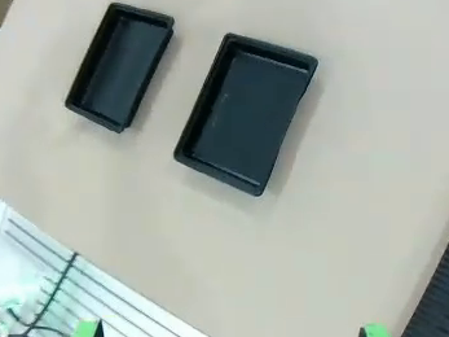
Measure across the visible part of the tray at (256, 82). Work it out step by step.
Actual span ~ 12.6 cm
Edge pixels: (201, 91), (287, 127)
Span in the image = sqrt((287 - 201)**2 + (127 - 91)**2) = 93 px
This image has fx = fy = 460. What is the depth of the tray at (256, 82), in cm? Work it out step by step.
Distance = focal length * actual span / span in the image = 460 * 12.6 / 93 = 62.3 cm
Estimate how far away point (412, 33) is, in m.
0.526
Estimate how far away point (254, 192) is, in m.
0.565
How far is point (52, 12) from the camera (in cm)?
80.1
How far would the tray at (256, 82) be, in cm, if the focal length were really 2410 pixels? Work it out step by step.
Distance = focal length * actual span / span in the image = 2410 * 12.6 / 93 = 326.5 cm
